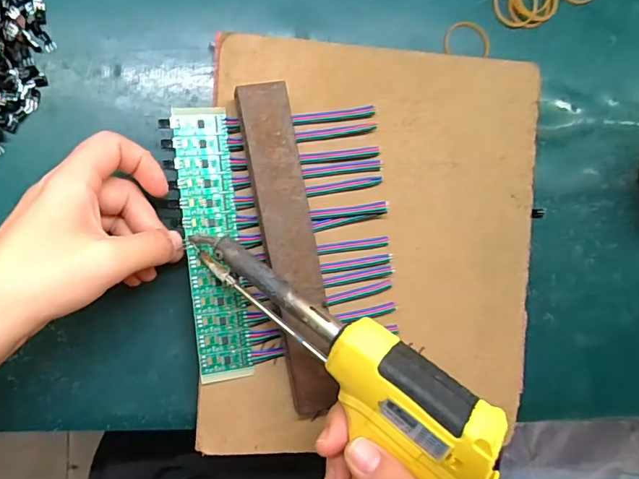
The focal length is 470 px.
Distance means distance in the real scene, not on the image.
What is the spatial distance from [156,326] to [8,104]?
0.526ft

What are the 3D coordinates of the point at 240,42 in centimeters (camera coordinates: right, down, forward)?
(-5.0, -12.1, 29.7)

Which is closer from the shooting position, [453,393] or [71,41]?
[453,393]

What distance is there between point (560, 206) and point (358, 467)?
254 millimetres

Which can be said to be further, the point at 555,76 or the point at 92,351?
the point at 555,76

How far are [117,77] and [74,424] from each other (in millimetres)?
219

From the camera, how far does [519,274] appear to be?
0.33 meters

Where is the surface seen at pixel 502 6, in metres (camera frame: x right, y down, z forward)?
(0.129, -0.166, 0.360)

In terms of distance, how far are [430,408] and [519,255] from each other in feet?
0.56

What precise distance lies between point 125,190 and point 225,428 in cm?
15.5

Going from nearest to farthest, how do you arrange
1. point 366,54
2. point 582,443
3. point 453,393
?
1. point 453,393
2. point 366,54
3. point 582,443

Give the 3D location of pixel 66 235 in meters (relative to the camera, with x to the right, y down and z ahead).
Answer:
(-0.119, -0.001, 0.215)

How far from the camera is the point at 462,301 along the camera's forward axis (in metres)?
0.33

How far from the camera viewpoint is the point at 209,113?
28.9 centimetres

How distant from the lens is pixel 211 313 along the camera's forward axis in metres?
0.28

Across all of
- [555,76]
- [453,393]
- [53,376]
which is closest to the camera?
[453,393]

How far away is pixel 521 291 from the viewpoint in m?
0.33

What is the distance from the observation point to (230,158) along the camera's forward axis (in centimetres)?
29.1

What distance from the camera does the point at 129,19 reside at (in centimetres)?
30.1

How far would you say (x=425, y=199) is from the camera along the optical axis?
32.3 cm

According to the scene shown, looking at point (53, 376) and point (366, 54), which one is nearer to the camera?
point (53, 376)

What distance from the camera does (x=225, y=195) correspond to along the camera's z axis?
11.36 inches

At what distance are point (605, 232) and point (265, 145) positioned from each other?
10.49 inches
